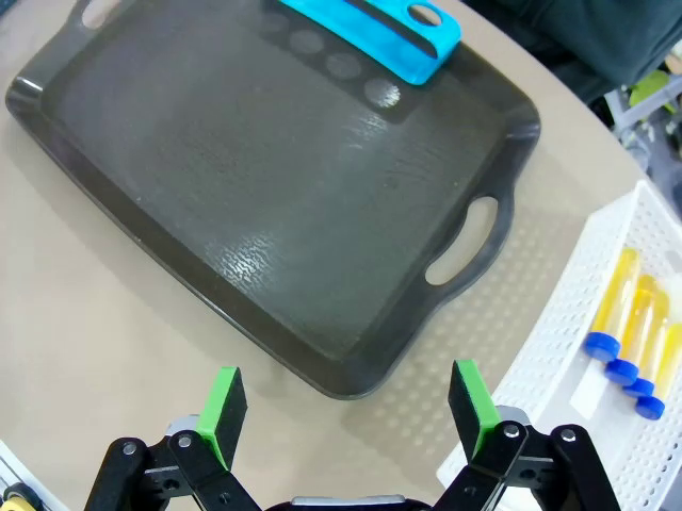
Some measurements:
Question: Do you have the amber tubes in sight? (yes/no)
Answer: Yes.

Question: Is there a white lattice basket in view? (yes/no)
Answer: Yes.

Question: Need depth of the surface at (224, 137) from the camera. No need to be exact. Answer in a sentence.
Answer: I'd say 26 cm.

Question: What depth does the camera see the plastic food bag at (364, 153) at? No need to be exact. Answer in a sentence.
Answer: I'd need a view that shows the plastic food bag, and this one doesn't.

